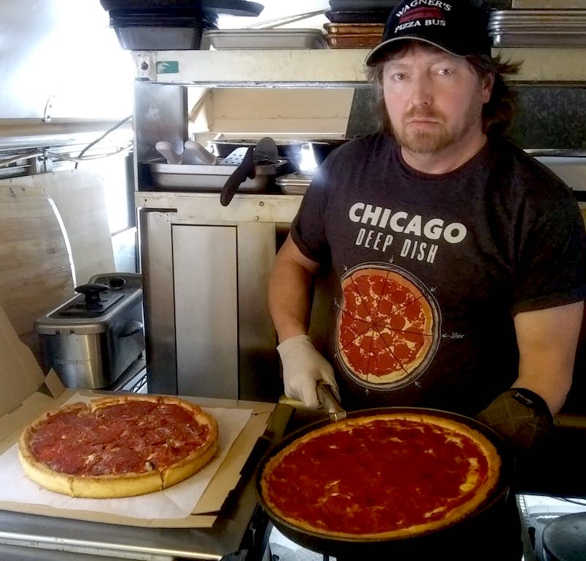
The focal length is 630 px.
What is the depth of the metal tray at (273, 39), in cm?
173.6
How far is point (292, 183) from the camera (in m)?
1.802
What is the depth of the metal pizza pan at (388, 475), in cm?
93.7
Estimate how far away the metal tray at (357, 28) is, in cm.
169.8
